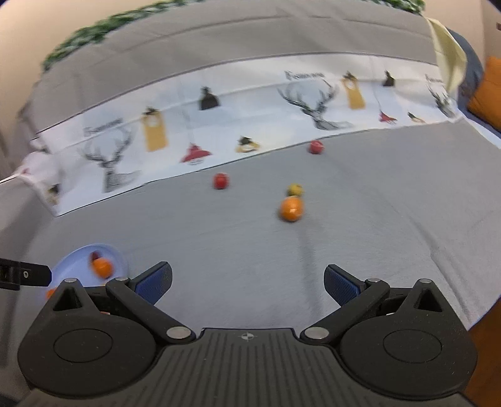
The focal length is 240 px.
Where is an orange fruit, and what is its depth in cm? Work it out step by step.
Pixel: (291, 208)
Edges: (291, 196), (291, 221)
Size in pixels = 221 - 196 = 25 px
True size ≈ 4.1 cm
Distance from the camera = focal length * true size / size in pixels = 240 * 4.1 / 25 = 39.4 cm
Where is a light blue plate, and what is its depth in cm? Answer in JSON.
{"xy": [75, 265], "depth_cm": 34.4}
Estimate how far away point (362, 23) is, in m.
0.517
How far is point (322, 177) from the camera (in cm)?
44.8
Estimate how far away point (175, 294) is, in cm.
29.8
